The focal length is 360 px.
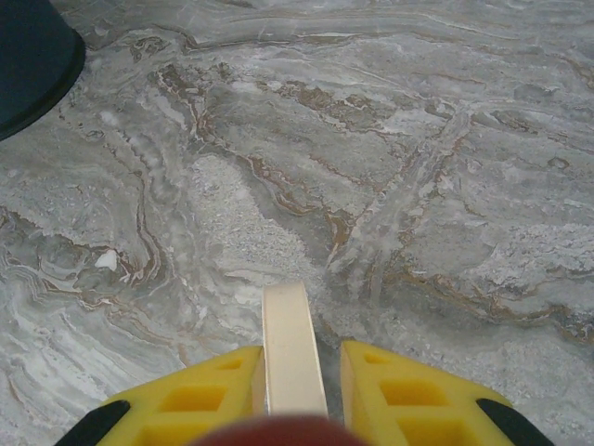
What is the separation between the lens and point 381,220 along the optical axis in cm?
28.4

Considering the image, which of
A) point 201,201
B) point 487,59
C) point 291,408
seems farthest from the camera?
point 487,59

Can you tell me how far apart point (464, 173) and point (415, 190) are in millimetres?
42

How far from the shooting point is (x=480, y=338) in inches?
9.13

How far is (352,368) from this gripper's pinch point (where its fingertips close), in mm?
21

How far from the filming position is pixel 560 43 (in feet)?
1.12

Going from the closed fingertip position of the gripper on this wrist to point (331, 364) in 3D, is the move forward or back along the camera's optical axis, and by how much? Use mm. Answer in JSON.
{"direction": "forward", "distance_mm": 146}

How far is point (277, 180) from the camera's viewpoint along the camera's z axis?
31.9cm

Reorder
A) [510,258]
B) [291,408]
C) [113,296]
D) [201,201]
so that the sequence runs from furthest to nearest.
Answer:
[201,201] > [113,296] > [510,258] > [291,408]

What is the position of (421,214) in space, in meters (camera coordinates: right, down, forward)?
(0.096, -0.007, 0.280)

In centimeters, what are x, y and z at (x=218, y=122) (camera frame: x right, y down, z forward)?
(-8.1, -10.2, 36.7)

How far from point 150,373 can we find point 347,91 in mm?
300

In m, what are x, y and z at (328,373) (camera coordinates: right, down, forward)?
(0.020, 0.099, 0.237)

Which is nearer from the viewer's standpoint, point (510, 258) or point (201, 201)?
point (510, 258)

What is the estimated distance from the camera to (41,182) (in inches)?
14.48

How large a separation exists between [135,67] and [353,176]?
313 mm

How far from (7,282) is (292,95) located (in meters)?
0.31

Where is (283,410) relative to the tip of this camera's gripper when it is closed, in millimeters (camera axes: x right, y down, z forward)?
(-7, 37, 46)

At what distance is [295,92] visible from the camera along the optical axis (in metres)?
0.37

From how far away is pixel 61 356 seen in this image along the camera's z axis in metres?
0.27

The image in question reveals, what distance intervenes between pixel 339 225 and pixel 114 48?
1.290 ft

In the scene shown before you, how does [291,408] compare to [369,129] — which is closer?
[291,408]

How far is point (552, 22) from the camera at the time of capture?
355mm

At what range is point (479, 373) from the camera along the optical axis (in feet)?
0.73

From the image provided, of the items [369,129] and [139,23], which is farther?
[139,23]

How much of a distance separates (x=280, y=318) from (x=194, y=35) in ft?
1.36

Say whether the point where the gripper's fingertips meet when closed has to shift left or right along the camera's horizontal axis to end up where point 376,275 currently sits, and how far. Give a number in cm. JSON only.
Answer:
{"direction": "right", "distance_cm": 5.6}
